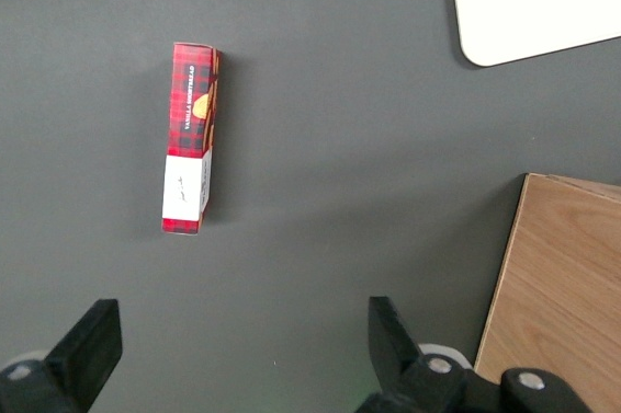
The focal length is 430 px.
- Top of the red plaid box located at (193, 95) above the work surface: 9.9 centimeters
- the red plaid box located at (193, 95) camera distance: 45.6 centimeters
